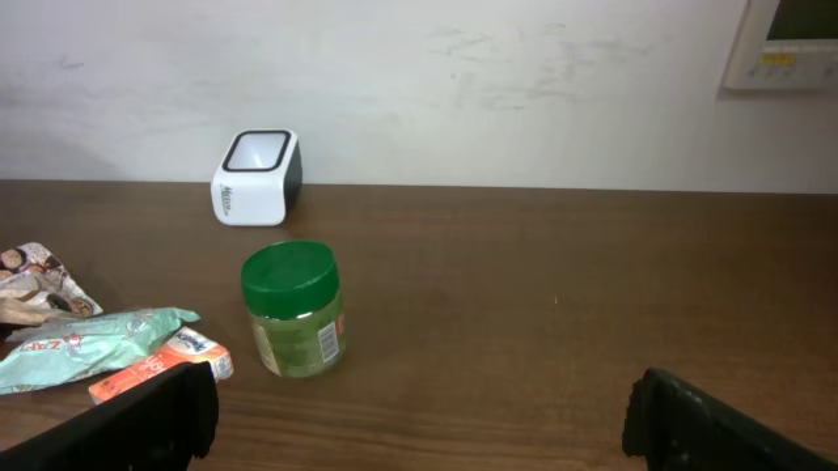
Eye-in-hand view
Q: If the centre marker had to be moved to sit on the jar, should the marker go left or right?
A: left
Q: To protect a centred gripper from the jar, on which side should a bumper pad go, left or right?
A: left
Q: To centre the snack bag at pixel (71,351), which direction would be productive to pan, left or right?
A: left
